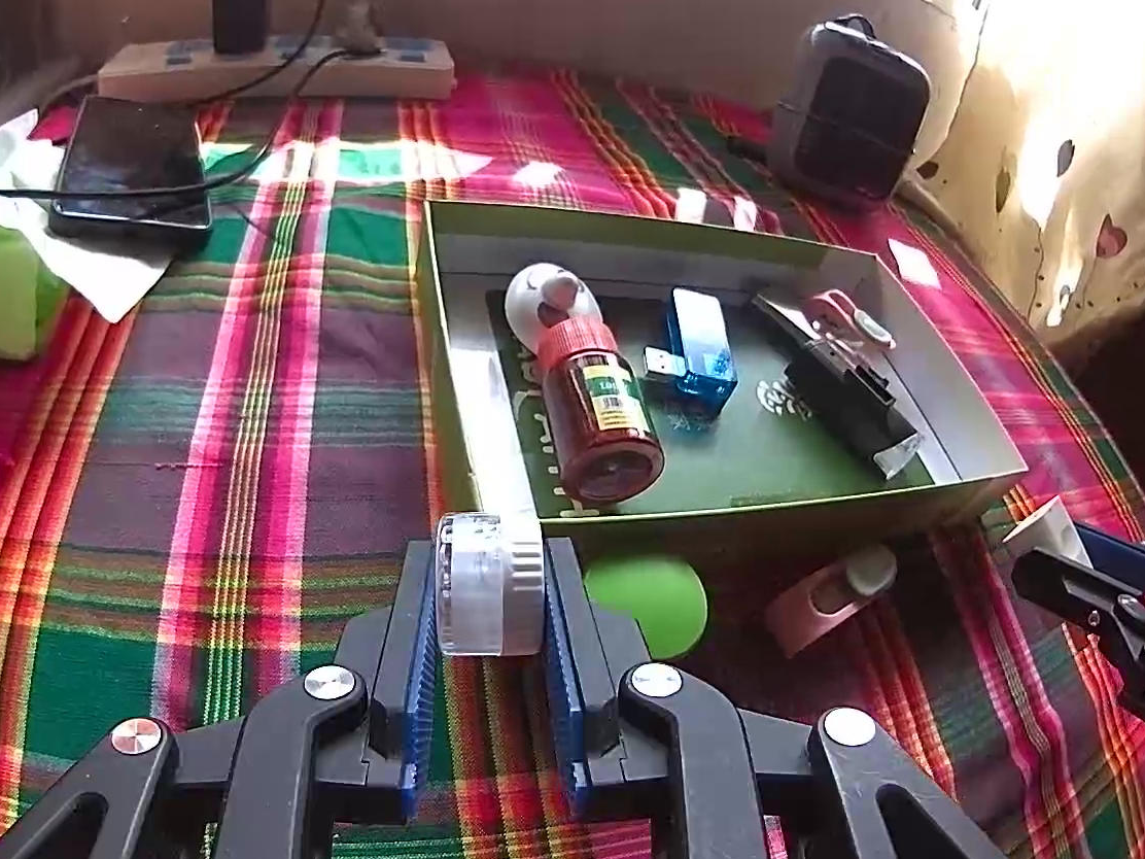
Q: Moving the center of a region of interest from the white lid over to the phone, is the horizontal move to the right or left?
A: Left.
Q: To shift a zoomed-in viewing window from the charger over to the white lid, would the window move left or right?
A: Right.
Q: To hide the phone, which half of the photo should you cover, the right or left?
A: Left.
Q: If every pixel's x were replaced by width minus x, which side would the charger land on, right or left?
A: Right.
